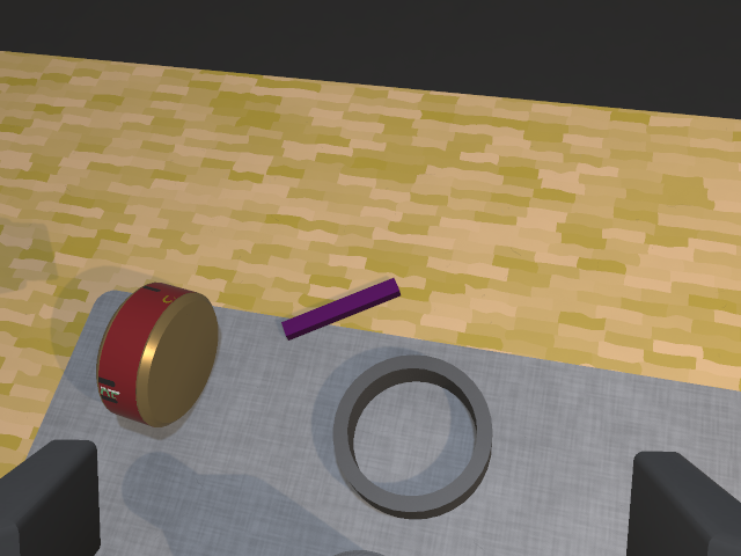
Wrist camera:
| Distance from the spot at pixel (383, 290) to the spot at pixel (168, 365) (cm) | 14.8 |
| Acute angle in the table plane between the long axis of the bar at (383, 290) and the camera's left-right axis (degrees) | 21 |
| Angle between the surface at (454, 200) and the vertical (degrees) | 90 |
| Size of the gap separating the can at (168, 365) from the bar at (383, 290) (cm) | 4.2 |
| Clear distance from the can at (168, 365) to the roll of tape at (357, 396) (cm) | 9.6 |
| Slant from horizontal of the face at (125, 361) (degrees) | 27 |
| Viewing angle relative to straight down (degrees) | 29 |
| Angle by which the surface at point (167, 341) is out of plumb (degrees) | 0 |
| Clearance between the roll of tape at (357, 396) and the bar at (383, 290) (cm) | 4.9 |
